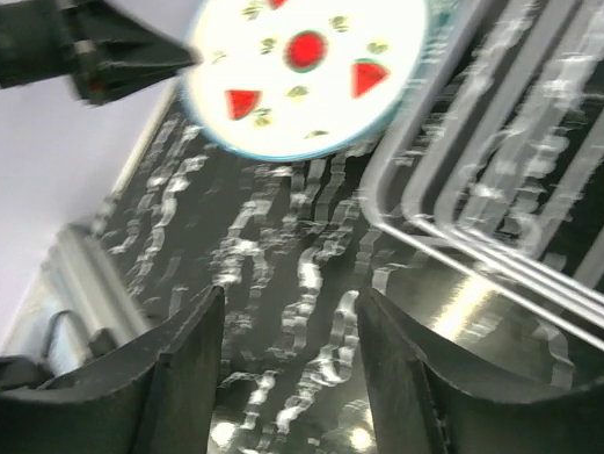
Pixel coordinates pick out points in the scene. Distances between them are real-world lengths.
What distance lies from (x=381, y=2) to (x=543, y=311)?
254 mm

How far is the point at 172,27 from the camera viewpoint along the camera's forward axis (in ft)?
1.933

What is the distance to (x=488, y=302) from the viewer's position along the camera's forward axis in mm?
288

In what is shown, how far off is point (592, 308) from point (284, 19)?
335 millimetres

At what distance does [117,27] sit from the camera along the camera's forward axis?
0.362 meters

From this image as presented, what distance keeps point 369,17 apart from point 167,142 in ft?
0.945

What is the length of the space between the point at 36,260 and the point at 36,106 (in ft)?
0.801

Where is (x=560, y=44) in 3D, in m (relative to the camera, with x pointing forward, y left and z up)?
(0.294, -0.166, 0.117)

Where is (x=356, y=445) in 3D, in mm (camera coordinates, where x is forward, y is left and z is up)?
(322, -39, -156)

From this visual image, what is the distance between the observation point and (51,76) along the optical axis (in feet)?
1.150

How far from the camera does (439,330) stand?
0.995 ft

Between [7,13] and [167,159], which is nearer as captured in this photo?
[7,13]

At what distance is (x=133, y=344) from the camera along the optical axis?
0.094 metres

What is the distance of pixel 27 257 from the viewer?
667mm

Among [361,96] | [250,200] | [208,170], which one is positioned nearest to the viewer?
[361,96]

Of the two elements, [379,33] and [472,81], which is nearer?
[472,81]

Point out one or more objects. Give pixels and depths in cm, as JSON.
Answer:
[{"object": "held plate", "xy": [307, 52], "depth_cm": 40.0}]

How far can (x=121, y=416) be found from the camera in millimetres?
59
